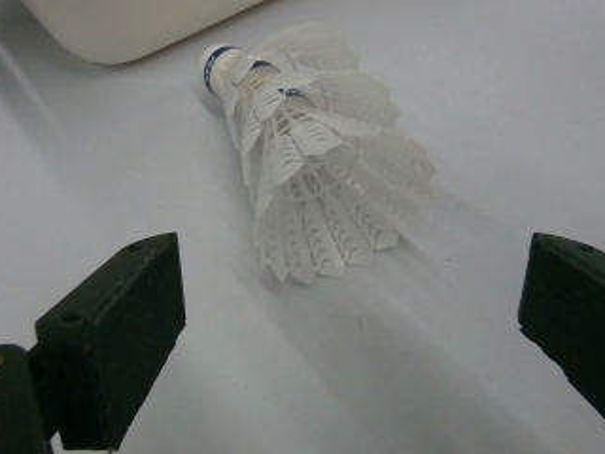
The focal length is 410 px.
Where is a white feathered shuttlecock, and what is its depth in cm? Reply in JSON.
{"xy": [337, 173], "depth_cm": 17.8}
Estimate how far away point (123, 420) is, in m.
0.070
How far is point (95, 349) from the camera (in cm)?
6.2
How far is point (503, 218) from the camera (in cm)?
16.7
